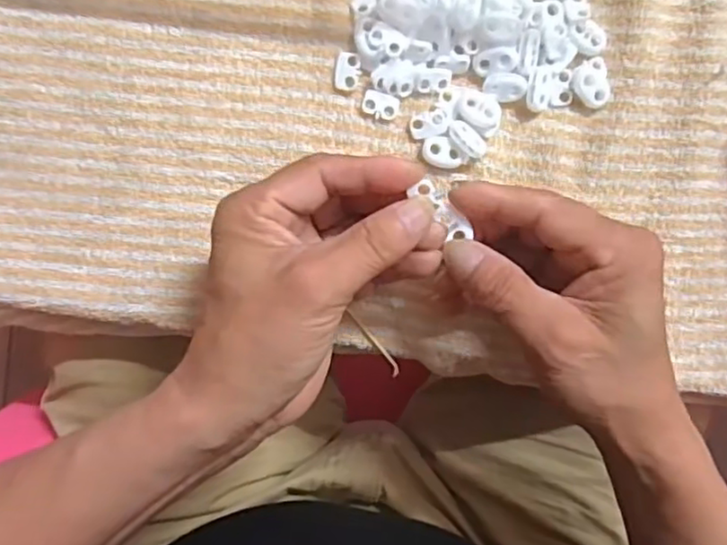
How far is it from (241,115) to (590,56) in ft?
0.59

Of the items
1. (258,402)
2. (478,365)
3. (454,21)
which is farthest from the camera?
(478,365)

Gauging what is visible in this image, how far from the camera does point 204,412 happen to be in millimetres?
264

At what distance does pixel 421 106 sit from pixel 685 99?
5.51 inches

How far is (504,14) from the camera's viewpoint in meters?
0.33

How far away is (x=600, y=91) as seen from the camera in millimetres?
339

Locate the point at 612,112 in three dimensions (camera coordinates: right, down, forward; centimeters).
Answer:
(13.0, -8.4, 34.4)

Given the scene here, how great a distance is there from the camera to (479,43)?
0.33m

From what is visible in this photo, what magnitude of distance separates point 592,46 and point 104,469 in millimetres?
304

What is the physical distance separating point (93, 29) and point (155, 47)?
0.03 m

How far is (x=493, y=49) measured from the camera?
32.8cm

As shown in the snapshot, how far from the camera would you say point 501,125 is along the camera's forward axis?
346 millimetres

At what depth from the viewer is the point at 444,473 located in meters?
0.44

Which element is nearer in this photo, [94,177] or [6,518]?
[6,518]

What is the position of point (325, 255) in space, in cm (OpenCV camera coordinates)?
(-1.5, -0.7, 25.9)

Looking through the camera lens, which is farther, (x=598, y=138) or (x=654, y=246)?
(x=598, y=138)

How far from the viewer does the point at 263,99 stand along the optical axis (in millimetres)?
334

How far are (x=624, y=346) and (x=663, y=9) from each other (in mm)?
191

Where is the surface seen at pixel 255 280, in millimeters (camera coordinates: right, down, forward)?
(-43, 3, 262)

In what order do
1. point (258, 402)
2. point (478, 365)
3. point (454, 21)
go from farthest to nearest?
point (478, 365), point (454, 21), point (258, 402)

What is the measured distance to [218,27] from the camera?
1.082 feet

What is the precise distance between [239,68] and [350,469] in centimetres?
24.3
